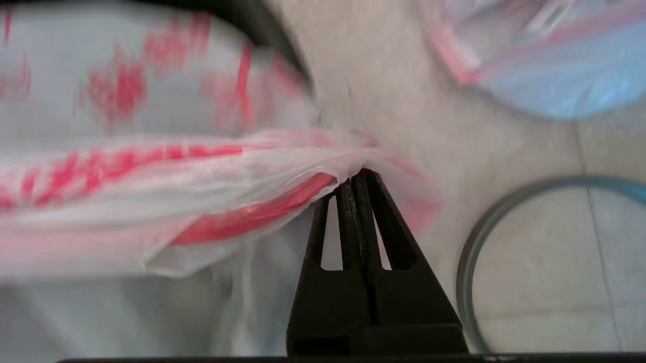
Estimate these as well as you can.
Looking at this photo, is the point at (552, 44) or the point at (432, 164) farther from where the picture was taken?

The point at (432, 164).

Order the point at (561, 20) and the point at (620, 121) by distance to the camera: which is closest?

The point at (561, 20).

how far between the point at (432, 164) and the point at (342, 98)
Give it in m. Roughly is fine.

0.13 m.

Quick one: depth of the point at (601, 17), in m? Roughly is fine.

0.20 m.

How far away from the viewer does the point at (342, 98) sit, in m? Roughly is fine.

0.38 m.

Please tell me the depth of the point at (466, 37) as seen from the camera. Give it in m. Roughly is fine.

0.33 m.

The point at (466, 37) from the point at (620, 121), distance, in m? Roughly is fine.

0.19 m.

